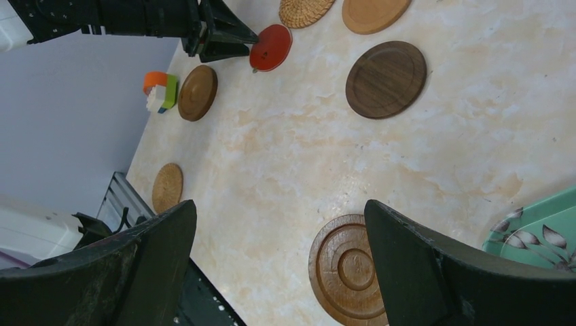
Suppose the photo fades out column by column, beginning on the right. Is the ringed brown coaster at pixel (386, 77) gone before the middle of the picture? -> yes
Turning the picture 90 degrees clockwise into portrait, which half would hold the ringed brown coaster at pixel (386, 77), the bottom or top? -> bottom
